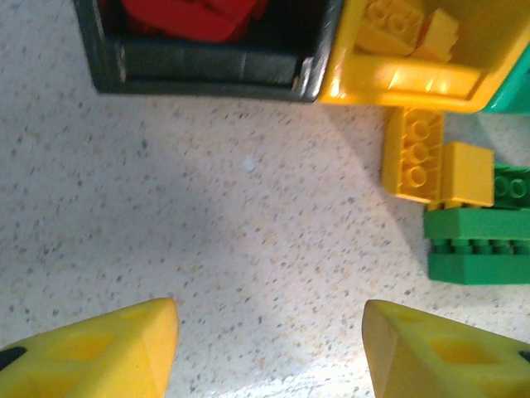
- Quick sanity check: is the black bin located at (207, 70) closer than 0.24 metres to the end effector tips? Yes or no?
- yes
